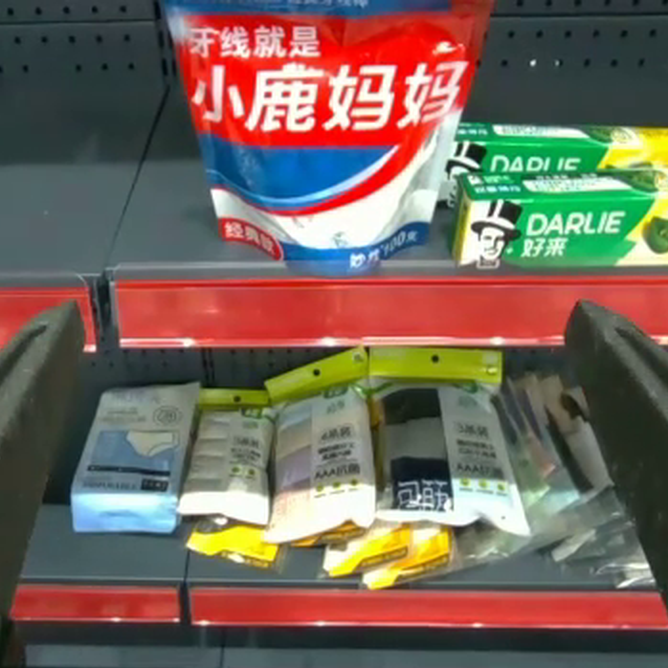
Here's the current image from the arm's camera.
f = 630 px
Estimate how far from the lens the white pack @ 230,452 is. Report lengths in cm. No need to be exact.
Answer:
74 centimeters.
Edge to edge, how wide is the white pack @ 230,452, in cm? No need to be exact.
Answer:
9 centimeters.
